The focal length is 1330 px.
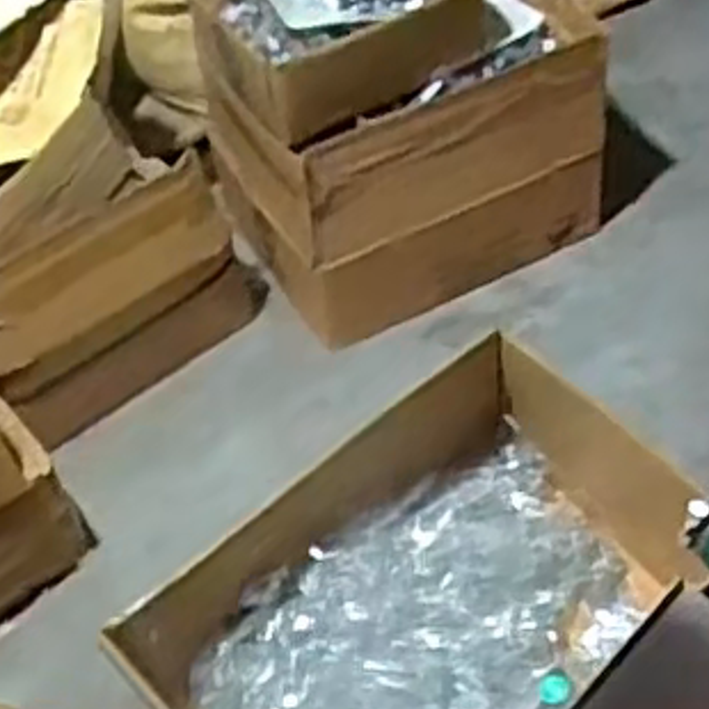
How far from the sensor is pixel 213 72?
169.4 cm

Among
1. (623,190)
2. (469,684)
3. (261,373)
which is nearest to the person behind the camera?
(469,684)

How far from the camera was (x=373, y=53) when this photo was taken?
1.621 m

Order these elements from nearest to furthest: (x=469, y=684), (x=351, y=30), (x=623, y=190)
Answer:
(x=469, y=684) → (x=351, y=30) → (x=623, y=190)

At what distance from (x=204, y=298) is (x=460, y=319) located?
34.6 centimetres

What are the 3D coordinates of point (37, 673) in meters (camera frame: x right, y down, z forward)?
(-0.366, 0.369, 1.522)

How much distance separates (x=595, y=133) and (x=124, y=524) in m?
0.795

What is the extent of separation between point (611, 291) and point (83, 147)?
2.447 ft

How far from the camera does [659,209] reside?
1.980 m

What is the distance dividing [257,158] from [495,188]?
31.9cm

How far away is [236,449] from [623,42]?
95.2 centimetres

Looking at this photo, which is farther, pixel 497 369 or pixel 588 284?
pixel 588 284

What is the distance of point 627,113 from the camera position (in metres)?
2.067

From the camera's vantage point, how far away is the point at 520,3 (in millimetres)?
1734

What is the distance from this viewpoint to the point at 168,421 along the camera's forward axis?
5.730 ft

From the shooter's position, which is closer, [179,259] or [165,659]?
[165,659]

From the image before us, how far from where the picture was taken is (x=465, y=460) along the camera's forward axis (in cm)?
151.5

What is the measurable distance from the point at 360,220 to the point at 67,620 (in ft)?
2.006

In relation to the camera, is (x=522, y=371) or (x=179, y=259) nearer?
(x=522, y=371)

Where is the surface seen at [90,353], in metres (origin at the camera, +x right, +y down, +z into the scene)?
(-0.334, -0.001, 1.693)

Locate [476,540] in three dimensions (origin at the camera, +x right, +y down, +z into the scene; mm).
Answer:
(136, 206, 1457)

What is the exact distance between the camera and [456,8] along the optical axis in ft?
5.415

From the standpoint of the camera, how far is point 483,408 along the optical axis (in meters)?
1.479
